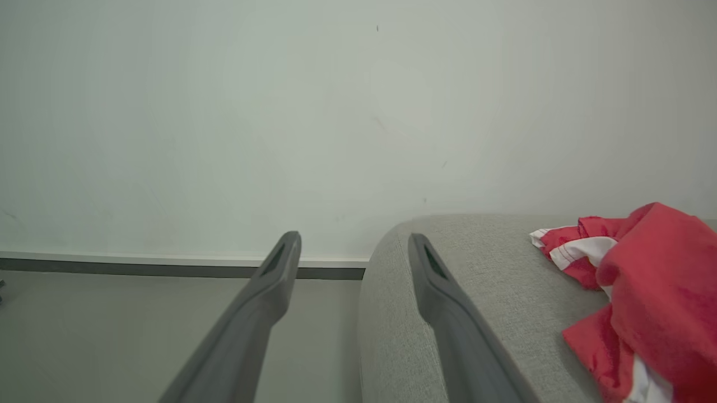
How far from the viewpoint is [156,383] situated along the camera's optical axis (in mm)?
482

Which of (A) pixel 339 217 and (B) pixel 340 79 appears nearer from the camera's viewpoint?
(B) pixel 340 79

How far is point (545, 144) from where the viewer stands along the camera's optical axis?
0.603 metres

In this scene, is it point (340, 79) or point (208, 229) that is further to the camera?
point (208, 229)

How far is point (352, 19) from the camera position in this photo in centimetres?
47.7

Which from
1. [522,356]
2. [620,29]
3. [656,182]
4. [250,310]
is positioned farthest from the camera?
[656,182]

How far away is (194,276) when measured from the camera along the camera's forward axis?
731mm

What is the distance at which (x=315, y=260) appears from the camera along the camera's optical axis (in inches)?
28.71

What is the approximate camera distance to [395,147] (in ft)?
1.948

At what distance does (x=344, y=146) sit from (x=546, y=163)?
47.3 centimetres

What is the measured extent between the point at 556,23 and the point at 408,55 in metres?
0.283

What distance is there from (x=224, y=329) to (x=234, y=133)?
583mm

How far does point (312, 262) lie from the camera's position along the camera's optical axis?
729mm

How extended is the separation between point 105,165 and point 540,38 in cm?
92.7

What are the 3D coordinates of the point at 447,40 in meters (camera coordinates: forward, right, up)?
(0.498, 0.167, 0.339)

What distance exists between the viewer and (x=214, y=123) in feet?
1.808

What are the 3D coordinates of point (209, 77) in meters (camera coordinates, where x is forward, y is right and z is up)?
(0.509, -0.279, 0.275)

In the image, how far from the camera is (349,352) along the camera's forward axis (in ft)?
1.887

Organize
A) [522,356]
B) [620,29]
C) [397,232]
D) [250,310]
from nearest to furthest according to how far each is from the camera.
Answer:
[250,310] < [522,356] < [397,232] < [620,29]

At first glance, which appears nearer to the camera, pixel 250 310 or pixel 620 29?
pixel 250 310

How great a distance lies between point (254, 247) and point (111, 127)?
0.387 m

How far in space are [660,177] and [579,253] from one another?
70.3 centimetres

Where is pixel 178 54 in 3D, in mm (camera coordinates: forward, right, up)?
(487, -326, 309)
